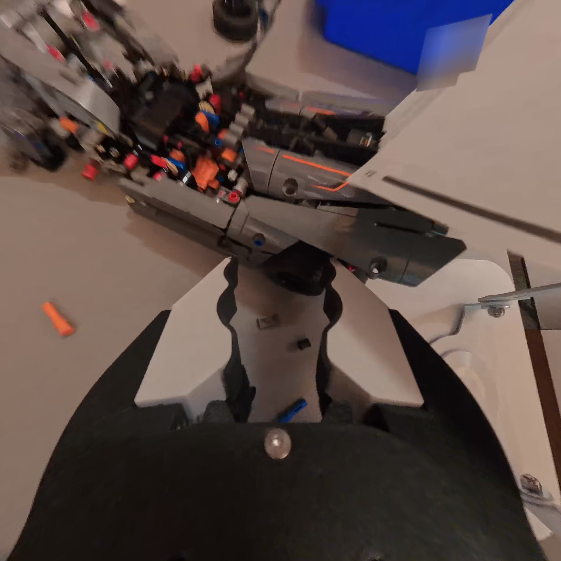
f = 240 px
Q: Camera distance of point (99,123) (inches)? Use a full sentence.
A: The distance from the camera to point (99,123) is 5.3 in.
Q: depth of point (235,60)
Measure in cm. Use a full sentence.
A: Relative to the camera, point (235,60) sits at a depth of 20.4 cm.
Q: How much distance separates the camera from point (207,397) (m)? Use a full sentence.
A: The range from the camera to point (207,397) is 0.065 m.
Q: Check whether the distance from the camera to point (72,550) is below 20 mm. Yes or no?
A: no
